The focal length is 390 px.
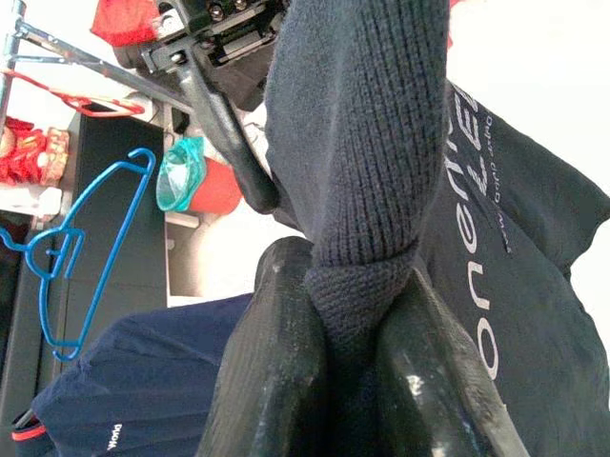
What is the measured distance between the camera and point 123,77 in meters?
0.878

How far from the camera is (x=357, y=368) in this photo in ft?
0.211

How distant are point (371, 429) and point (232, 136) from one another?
0.435 feet

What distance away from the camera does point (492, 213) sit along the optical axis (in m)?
0.288

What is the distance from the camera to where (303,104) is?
96 mm

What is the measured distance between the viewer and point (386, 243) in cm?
6.0

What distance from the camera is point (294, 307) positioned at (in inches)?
2.43

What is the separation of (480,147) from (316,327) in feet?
1.024

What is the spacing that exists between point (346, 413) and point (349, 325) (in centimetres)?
1.5

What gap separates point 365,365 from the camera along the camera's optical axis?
64 millimetres

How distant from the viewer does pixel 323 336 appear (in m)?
0.060

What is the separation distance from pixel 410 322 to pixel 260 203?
0.117 m

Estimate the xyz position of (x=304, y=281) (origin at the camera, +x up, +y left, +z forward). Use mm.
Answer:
(-9, 0, 67)

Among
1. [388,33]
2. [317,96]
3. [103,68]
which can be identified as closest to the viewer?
[388,33]

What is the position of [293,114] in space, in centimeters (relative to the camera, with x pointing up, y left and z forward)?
(3.0, 0.4, 10.3)

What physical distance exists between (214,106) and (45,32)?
889 mm

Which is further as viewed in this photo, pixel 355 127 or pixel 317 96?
pixel 317 96

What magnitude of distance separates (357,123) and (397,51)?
12 mm

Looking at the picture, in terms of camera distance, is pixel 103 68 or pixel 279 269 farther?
pixel 103 68

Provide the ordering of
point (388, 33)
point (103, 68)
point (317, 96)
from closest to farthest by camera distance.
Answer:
point (388, 33), point (317, 96), point (103, 68)

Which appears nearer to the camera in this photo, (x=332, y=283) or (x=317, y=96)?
(x=332, y=283)

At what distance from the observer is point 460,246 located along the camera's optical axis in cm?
22.5

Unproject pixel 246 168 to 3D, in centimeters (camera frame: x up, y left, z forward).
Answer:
(2.6, 2.6, 16.5)
